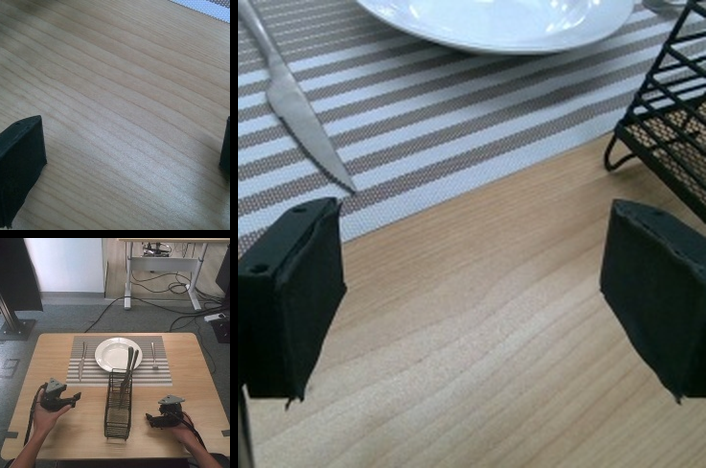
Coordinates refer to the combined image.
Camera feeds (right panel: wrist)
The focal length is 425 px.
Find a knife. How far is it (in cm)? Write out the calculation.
Location: (289, 96)
Edges: (271, 107), (301, 89)
Apparent size = sqrt((301 - 271)^2 + (107 - 89)^2) = 35 px
True size: about 2.1 cm
Depth = focal length * true size / apparent size = 425 * 2.1 / 35 = 25.5 cm
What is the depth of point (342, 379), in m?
0.162
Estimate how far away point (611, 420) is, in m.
0.160
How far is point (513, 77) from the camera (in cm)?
28.9
